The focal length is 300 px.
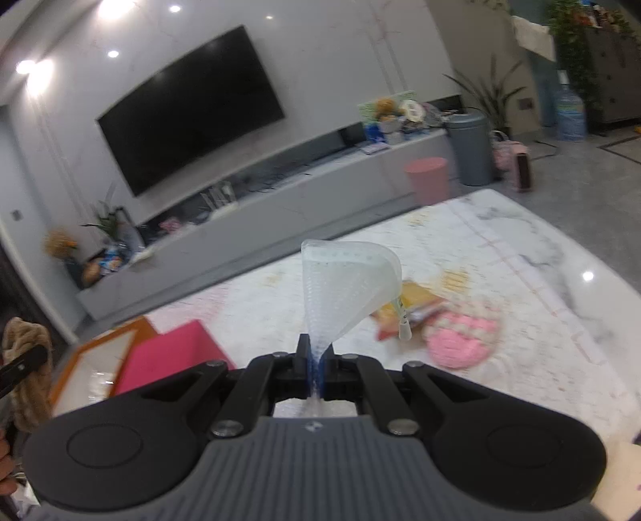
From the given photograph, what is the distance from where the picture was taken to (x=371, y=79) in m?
1.561

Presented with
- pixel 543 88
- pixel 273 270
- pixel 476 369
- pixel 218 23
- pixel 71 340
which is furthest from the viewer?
pixel 71 340

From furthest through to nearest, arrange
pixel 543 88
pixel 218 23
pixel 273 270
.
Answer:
1. pixel 543 88
2. pixel 218 23
3. pixel 273 270

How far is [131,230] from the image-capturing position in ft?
6.462

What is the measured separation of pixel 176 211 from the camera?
196.9cm

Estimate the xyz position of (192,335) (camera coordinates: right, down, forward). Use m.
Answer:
(-0.139, 0.073, 0.312)

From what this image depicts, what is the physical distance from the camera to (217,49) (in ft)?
4.373

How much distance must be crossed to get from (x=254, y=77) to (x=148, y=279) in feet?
5.023

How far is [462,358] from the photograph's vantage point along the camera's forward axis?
0.261 metres

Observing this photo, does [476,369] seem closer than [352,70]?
Yes

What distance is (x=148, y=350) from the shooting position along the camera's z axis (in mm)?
320

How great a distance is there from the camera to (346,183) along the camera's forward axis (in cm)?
166.1

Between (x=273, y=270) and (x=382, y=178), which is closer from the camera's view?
(x=273, y=270)

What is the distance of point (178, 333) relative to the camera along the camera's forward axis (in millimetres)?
326

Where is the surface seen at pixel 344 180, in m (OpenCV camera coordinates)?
(0.154, -0.506, 1.650)

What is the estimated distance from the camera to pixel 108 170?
1742 mm

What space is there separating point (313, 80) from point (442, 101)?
844 mm

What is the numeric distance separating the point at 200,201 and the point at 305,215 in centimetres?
77.6

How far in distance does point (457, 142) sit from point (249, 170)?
4.203 feet

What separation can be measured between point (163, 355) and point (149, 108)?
1840 millimetres

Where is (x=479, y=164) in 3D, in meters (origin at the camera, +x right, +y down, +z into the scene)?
(0.882, -0.573, 1.397)

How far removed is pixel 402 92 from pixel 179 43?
146.9 centimetres

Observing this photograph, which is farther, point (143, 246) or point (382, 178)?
point (143, 246)
